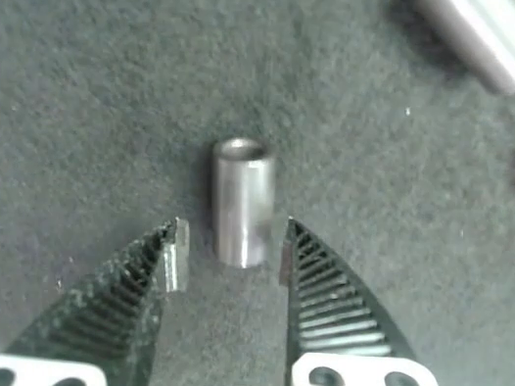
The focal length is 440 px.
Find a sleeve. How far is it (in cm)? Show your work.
Location: (245, 196)
Opposite edges: (243, 138), (243, 267)
Size in pixels = 267 - 138 = 129 px
Actual size ≈ 4.2 cm
Depth = focal length × actual size / size in pixels = 440 × 4.2 / 129 = 14.3 cm
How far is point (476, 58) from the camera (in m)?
0.116
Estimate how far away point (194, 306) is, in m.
0.172
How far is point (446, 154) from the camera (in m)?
0.143
